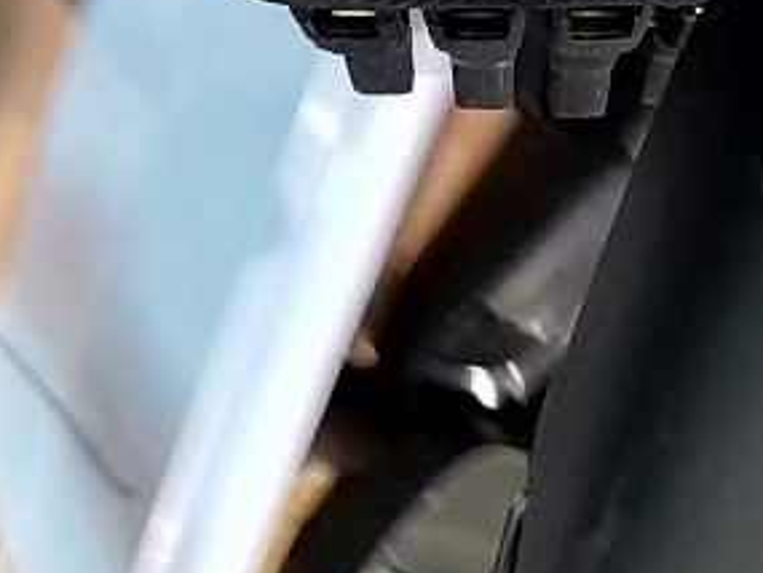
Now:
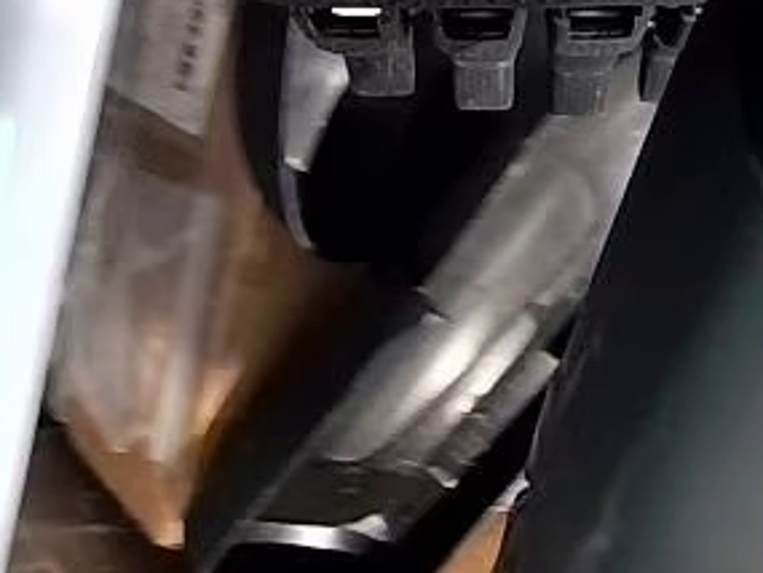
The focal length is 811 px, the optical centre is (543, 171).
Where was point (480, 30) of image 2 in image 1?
on the gripper
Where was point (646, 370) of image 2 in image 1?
on the gripper
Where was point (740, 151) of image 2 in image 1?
on the gripper
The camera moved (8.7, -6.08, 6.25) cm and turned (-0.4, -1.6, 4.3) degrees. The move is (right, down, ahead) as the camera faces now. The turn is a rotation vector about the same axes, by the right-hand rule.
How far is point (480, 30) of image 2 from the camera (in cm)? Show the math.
Match in image 1: it moves with the camera, so can't triangulate
Estimated depth ~ 13.1 cm
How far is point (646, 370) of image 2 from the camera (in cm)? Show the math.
Match in image 1: it moves with the camera, so can't triangulate
Estimated depth ~ 7.0 cm
